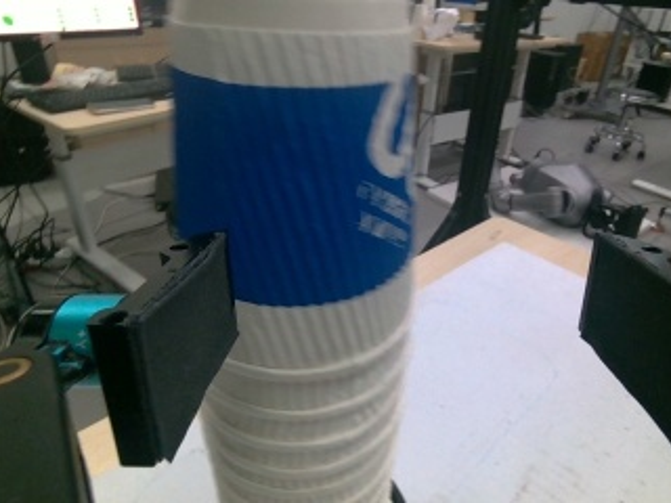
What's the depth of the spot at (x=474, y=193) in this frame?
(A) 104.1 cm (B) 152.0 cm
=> (B) 152.0 cm
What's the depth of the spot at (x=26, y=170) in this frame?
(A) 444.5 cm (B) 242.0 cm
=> (B) 242.0 cm
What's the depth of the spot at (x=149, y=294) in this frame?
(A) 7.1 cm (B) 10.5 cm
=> (A) 7.1 cm
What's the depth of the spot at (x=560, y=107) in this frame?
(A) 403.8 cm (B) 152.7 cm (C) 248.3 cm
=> (A) 403.8 cm
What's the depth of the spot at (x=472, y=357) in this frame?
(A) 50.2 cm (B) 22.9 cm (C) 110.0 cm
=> (A) 50.2 cm
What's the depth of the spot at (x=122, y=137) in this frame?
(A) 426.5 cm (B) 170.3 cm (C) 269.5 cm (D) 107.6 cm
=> (B) 170.3 cm
